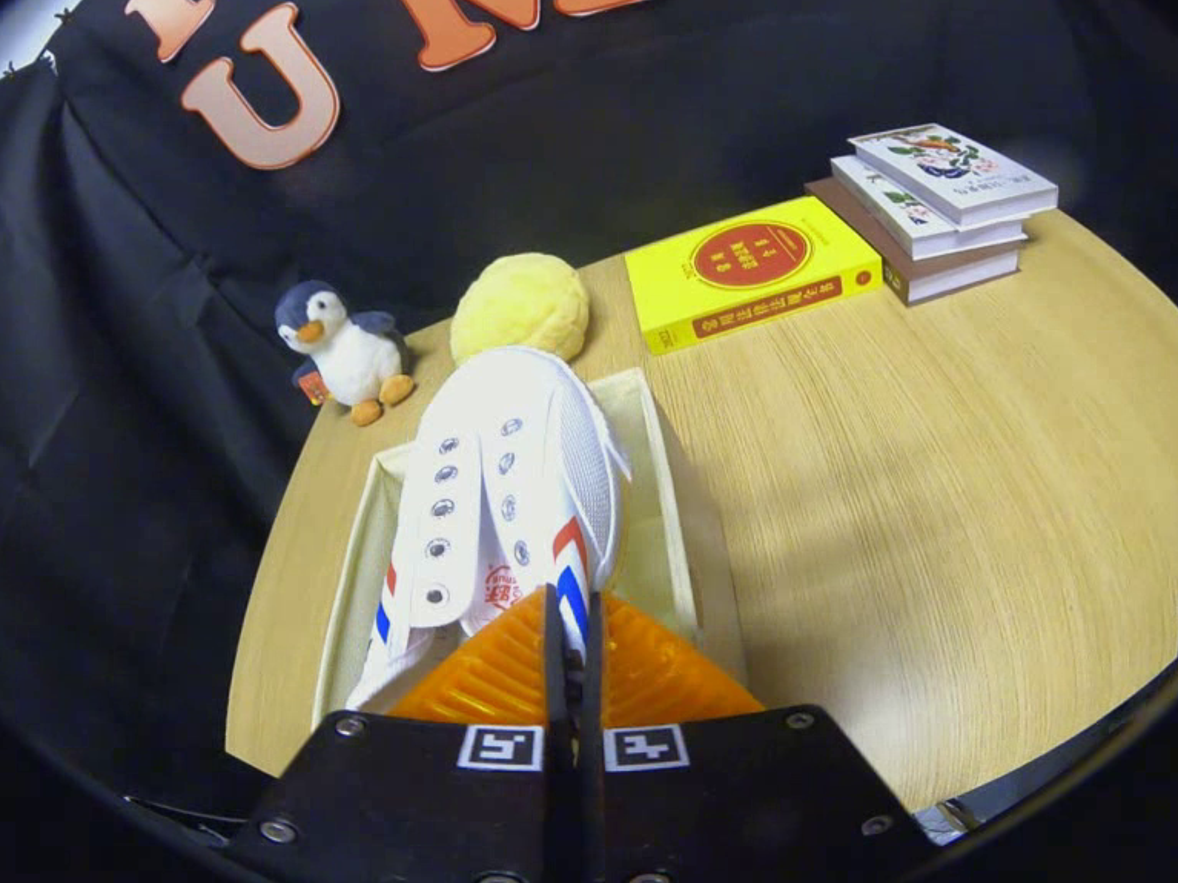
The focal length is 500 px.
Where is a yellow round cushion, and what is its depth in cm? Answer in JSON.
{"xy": [521, 304], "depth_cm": 51.1}
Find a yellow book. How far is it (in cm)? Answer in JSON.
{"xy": [748, 269], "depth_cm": 50.7}
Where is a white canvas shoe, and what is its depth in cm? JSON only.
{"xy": [509, 476], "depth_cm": 16.5}
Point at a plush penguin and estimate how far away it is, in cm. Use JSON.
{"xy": [346, 353], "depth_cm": 62.7}
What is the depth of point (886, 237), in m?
0.45
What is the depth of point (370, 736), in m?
0.06
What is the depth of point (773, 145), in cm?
63.8
